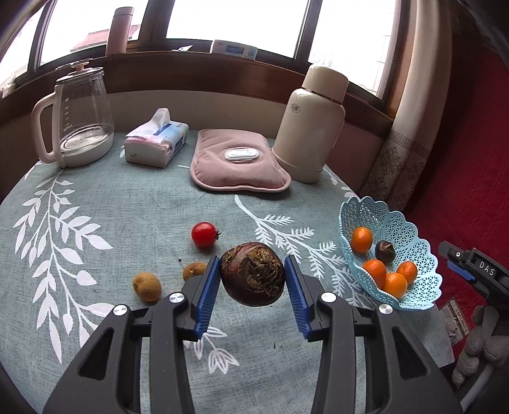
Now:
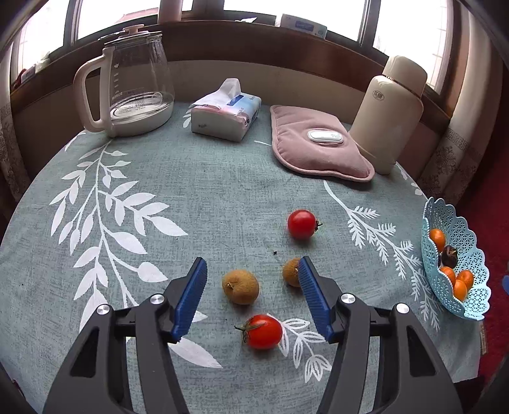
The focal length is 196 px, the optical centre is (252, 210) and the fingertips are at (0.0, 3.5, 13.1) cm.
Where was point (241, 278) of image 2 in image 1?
[144, 277]
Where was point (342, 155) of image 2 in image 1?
[255, 169]
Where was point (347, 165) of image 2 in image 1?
[260, 178]
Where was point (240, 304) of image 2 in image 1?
[147, 301]
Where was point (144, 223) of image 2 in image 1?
[82, 240]
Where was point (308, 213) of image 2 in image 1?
[209, 225]
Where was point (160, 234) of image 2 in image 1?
[93, 249]
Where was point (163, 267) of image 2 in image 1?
[94, 274]
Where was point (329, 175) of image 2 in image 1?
[240, 189]
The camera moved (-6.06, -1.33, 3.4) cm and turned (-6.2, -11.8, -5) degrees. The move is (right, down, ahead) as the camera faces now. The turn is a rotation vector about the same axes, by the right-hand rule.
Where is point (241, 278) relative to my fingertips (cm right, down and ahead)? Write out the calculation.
In image 1: (144, 277)
Lens distortion: too large to triangulate
Estimated depth ~ 13.7 cm
Right of the camera ~ -0.8 cm
Down from the camera ~ 4.9 cm
Offset = (right, down, depth) - fingertips = (-0.8, 4.9, 13.7) - (0.0, 3.5, 13.1) = (-0.8, 1.4, 0.6) cm
Between the fingers? maybe
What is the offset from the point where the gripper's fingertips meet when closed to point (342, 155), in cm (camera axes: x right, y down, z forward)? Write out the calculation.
In image 1: (255, 169)
Lens distortion: too large to triangulate
Estimated depth ~ 26.6 cm
Right of the camera ~ 13.6 cm
Down from the camera ~ -8.3 cm
Offset = (right, down, depth) - fingertips = (13.6, -8.3, 26.6) - (0.0, 3.5, 13.1) = (13.6, -11.8, 13.5) cm
Between the fingers? no
